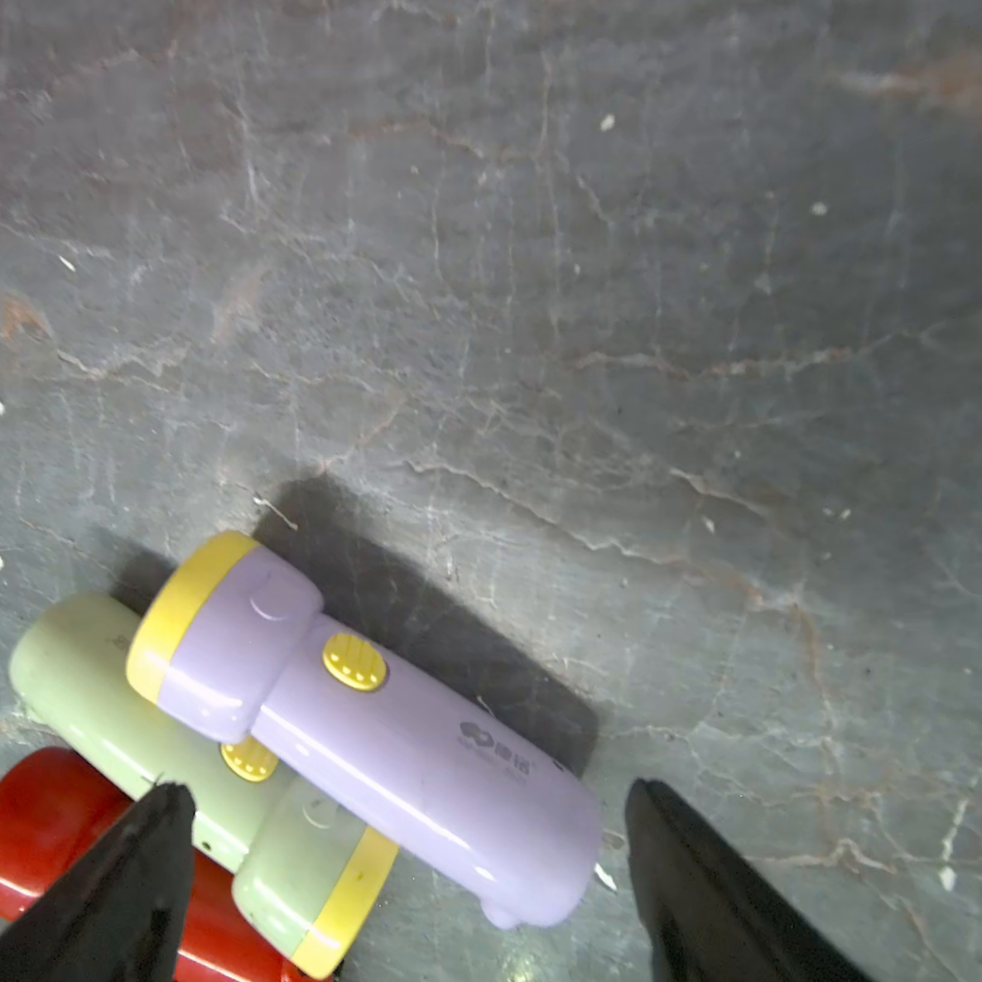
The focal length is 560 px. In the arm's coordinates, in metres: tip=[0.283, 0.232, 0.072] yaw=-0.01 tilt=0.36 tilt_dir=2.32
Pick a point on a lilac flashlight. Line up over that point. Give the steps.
Lilac flashlight: pixel (373, 715)
Where the gripper would land: (472, 637)
Gap right in the image ~ -0.019 m
Gap up in the image ~ -0.006 m
Image right, in the arm's axes = (cos(yaw), sin(yaw)) = (cos(-0.01), sin(-0.01)) = (1.000, -0.010)
Image up, in the arm's axes = (-sin(yaw), cos(yaw)) = (0.010, 1.000)
Move = gap right * image right + gap up * image up = -0.019 * (1.000, -0.010) + (-0.006) * (0.010, 1.000) = (-0.019, -0.006) m
Target = tip + move = (0.283, 0.232) + (-0.019, -0.006) = (0.264, 0.226) m
Distance to move = sqrt((-0.019)**2 + (-0.006)**2) = 0.01992 m
Already lined up (within 0.02 m)? 0.01992 < 0.02, so yes
